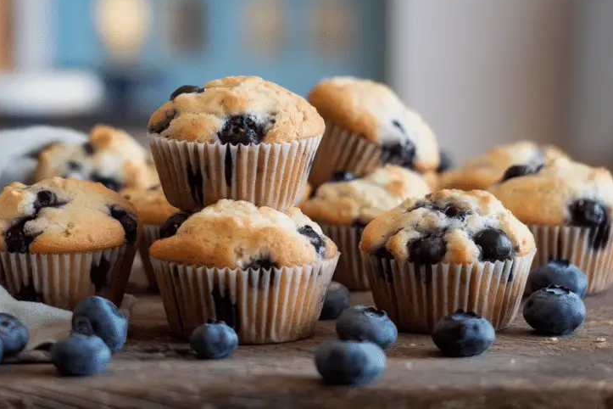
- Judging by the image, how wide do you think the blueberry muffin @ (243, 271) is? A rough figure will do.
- 7 cm.
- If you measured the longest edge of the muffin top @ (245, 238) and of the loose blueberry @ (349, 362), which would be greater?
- The muffin top.
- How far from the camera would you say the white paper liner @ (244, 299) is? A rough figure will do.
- 57 cm.
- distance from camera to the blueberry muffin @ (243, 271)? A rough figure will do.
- 57 cm.
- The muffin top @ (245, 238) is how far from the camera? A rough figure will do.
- 57 cm.
